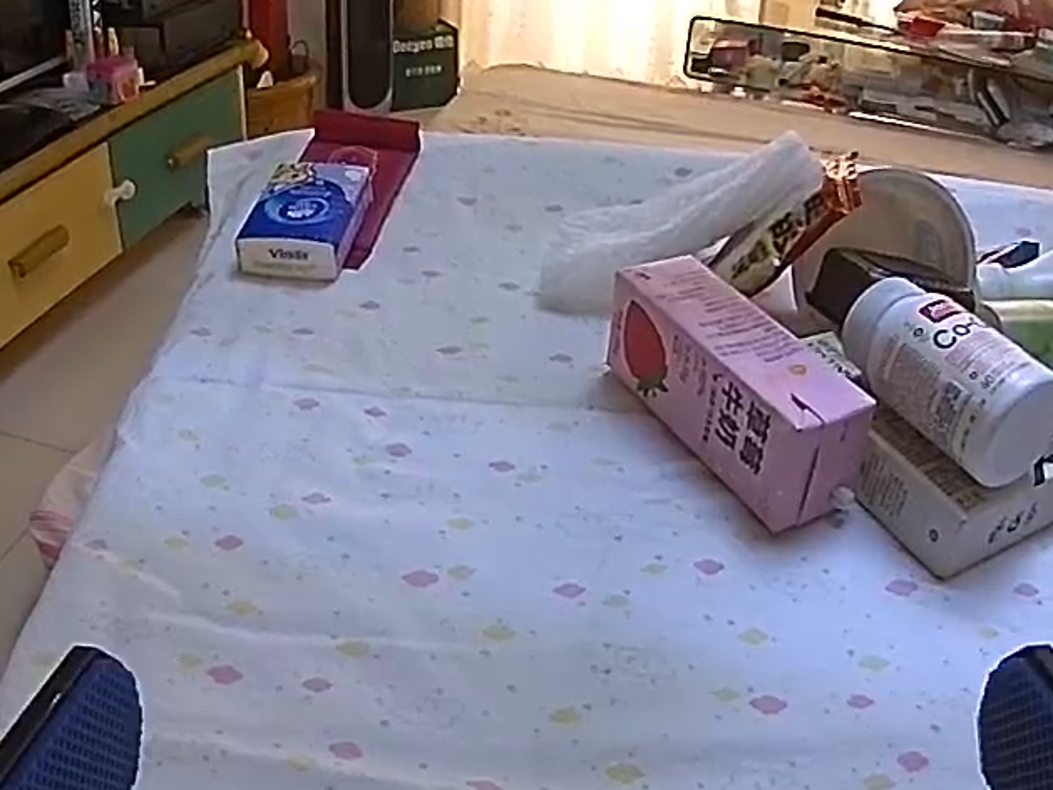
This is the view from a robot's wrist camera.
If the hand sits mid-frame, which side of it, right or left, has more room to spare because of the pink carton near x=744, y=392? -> left
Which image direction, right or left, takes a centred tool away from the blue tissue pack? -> right
